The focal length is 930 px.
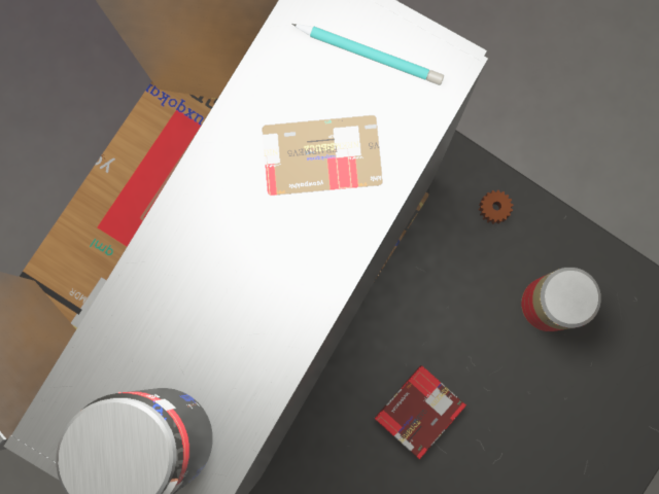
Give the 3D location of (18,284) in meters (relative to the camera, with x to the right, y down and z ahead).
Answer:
(-0.349, 0.042, 1.048)

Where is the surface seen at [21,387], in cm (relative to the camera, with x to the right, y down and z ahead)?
(-25.8, 11.8, 78.2)

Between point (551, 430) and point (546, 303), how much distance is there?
19.1cm

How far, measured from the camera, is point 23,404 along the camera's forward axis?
0.753 metres

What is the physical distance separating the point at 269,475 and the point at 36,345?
0.332 metres

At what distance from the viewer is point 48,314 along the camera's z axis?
1.065 m

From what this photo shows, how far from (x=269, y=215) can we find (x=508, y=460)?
0.562 meters

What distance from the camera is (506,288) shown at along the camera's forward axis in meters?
1.124

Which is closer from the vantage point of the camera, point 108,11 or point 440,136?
point 440,136

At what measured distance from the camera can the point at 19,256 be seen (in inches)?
69.25

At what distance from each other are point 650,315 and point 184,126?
616mm

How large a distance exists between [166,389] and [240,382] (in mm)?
55

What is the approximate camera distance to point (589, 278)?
1.001m

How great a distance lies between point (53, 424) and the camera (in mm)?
666

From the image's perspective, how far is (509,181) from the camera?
1140 millimetres

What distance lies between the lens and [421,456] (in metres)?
1.075

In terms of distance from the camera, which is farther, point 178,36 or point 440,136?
point 178,36

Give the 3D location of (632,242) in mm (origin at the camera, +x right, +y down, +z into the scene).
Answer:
(572, -9, 1736)

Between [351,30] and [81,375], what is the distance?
0.322 metres

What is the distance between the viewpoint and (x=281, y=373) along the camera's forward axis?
2.188 ft

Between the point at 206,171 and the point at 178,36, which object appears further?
the point at 178,36
